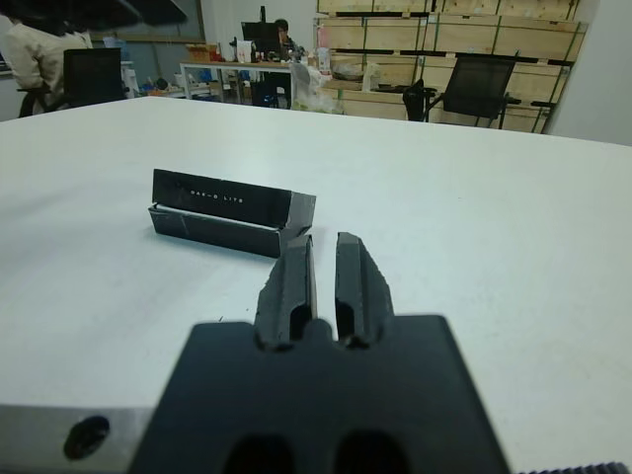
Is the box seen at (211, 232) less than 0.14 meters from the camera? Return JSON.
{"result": false}
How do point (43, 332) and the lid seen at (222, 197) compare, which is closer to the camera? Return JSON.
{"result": "point (43, 332)"}
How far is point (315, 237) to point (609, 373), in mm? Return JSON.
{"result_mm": 195}
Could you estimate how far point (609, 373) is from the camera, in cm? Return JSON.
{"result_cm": 14.7}
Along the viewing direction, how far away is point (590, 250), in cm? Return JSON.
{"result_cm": 24.6}
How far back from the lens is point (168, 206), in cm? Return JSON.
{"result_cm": 23.1}
